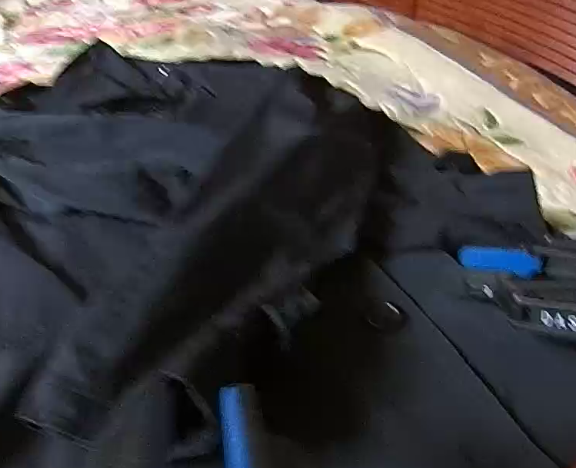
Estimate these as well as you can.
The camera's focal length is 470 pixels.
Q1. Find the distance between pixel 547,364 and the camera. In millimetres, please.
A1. 240 millimeters

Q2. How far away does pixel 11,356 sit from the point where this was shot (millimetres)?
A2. 206 millimeters

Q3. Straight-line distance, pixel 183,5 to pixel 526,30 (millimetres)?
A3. 802 millimeters

